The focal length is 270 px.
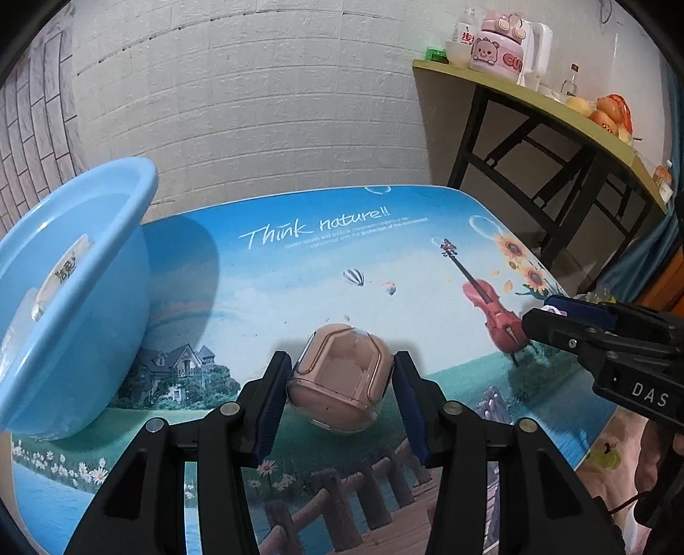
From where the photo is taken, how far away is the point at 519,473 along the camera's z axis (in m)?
0.044

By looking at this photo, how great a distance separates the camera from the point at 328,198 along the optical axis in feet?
0.953

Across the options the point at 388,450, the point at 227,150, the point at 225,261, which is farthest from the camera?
the point at 227,150

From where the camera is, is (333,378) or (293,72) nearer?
(333,378)

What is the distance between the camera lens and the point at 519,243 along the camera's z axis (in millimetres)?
273

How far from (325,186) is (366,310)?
64.4 cm

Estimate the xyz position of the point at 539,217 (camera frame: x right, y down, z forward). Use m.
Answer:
(0.431, -0.137, 0.451)

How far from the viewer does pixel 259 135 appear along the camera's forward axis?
0.582 meters

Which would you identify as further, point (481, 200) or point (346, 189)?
point (481, 200)

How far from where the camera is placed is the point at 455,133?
0.705 meters

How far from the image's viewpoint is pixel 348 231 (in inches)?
9.75

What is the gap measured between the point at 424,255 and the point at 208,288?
18.6 cm

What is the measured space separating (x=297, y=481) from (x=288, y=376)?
61mm

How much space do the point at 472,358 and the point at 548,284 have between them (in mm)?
158

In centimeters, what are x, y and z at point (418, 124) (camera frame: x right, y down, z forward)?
(22.3, -45.5, 66.4)

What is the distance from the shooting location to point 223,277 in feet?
0.638

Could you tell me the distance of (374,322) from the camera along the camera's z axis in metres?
0.176
